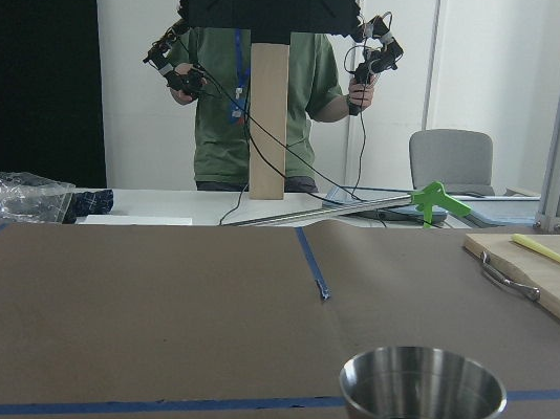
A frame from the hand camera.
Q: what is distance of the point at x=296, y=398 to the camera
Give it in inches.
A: 12.6 inches
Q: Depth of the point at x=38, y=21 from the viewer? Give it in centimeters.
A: 218.9 centimeters
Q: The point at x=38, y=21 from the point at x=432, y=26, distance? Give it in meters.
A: 1.878 meters
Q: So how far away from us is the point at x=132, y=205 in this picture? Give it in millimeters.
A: 1186 millimeters
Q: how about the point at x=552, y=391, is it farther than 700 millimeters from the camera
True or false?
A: false
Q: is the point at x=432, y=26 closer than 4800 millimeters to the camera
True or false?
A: true
